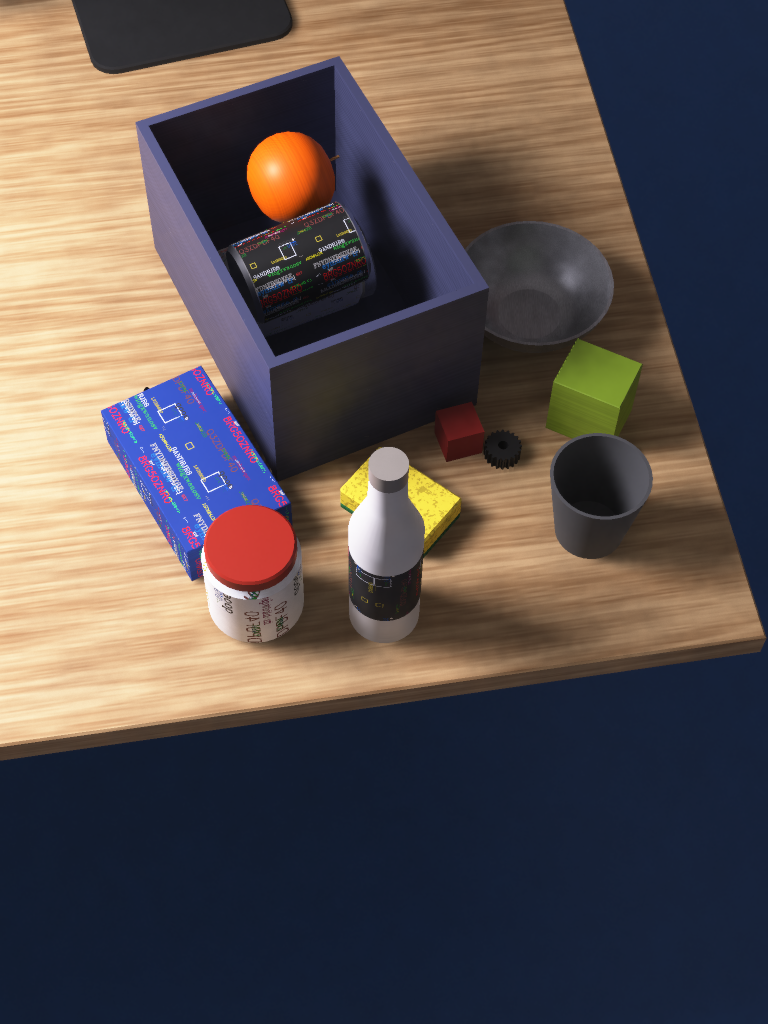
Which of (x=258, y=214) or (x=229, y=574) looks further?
(x=258, y=214)

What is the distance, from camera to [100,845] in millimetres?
2131

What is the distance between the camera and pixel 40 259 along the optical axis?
1621 mm

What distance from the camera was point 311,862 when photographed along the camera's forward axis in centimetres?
212.4

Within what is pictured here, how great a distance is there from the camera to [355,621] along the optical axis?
1.402 meters

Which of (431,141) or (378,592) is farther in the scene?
(431,141)

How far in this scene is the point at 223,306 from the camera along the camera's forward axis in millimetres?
1425

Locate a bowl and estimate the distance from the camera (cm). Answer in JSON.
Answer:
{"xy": [541, 285], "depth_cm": 160.7}

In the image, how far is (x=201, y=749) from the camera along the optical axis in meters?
2.203

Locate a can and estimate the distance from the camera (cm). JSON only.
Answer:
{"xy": [299, 262], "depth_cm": 143.2}

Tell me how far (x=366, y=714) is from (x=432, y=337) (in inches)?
36.23

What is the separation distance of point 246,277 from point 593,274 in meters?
0.352

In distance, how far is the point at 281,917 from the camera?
208.6cm

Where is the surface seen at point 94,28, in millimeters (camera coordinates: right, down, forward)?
(-308, -515, 1775)

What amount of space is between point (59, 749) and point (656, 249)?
5.217ft

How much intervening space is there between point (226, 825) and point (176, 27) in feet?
3.256

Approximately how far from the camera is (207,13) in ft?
5.871

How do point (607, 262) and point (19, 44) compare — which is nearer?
point (607, 262)

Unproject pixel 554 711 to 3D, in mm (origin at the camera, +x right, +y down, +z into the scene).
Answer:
(229, 268, 2239)
